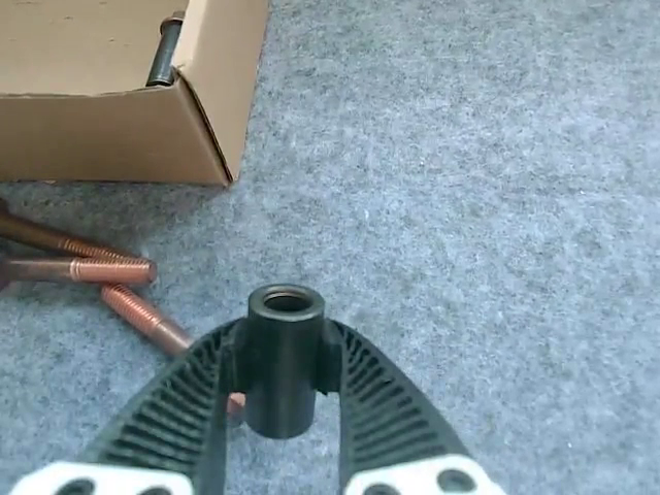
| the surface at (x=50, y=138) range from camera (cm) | 16.6 |
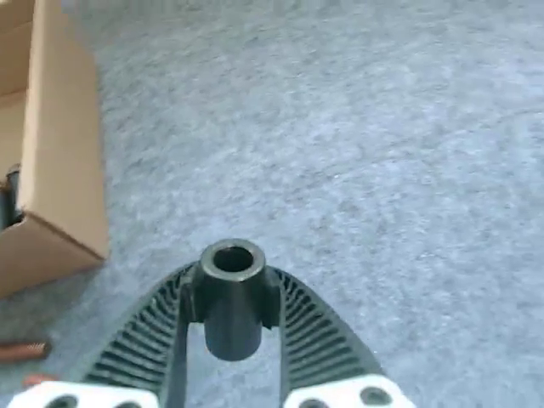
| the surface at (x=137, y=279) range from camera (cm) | 21.5 |
